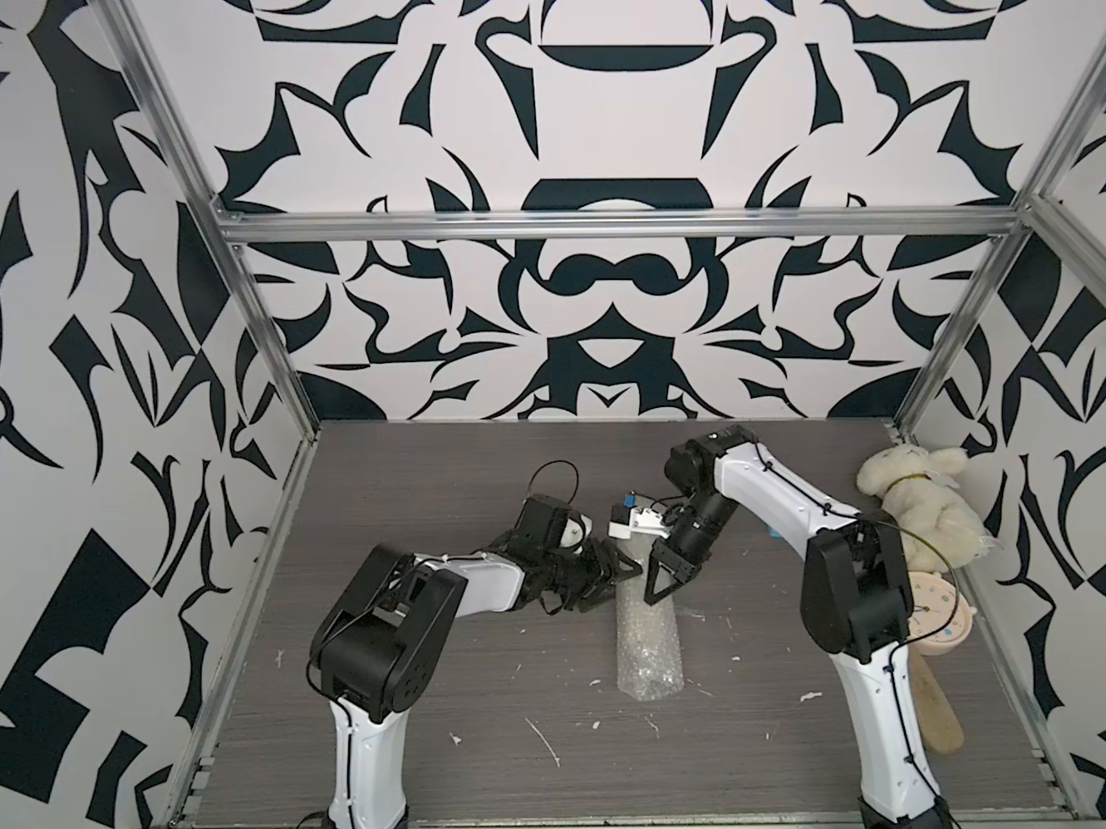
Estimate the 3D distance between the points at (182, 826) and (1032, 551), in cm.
123.6
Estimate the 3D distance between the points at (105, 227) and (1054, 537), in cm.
130.2
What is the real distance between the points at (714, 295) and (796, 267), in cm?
13.6
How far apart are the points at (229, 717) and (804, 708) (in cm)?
80.3
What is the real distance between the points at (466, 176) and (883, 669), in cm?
83.0
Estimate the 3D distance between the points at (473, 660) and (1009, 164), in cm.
105.4
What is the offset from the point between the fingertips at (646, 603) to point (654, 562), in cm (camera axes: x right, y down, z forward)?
0.7, -6.1, -2.9
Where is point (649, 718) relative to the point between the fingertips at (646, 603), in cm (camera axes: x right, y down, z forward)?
0.2, 15.6, -1.8
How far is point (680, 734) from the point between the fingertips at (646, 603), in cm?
18.2
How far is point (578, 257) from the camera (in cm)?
100.7
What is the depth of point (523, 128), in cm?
85.7
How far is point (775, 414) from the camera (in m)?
1.264
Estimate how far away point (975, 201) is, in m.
0.938
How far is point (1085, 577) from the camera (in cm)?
83.9
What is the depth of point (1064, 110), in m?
0.841
